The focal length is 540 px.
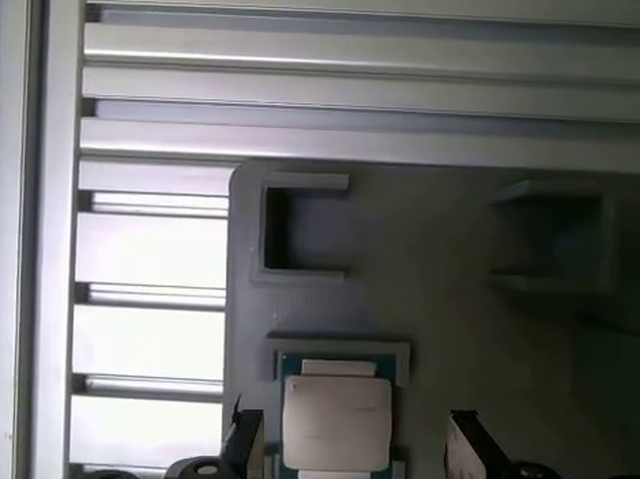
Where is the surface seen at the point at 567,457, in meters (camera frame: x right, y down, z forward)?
(0.104, 0.092, 0.222)

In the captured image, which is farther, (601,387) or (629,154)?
(629,154)

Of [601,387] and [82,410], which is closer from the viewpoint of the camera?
[601,387]

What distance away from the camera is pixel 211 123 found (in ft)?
0.756

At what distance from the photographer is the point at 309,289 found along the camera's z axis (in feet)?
0.728

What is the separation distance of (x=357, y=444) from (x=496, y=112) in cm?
14.8

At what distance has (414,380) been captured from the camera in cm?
22.2

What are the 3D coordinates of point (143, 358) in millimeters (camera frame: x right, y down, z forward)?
(-76, 51, 229)

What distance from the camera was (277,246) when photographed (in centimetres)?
21.8

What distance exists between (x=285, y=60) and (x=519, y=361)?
160mm

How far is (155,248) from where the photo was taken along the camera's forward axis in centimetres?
22.9

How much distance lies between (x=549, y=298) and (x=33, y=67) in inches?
9.42

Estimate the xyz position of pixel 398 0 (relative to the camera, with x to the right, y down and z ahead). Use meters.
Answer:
(0.033, -0.101, 0.231)

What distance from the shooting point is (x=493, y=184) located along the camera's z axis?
22.5 cm

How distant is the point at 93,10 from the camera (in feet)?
0.760

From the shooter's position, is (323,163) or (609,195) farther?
(323,163)

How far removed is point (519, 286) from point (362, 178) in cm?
7.6

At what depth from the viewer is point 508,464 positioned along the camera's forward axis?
0.374ft

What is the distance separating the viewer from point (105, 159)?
0.230 metres

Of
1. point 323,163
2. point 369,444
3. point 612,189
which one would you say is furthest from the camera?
point 323,163

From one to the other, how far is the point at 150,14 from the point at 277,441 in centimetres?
18.6

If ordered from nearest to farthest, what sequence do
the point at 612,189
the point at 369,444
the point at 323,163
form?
1. the point at 612,189
2. the point at 369,444
3. the point at 323,163

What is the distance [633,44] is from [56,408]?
0.959 feet
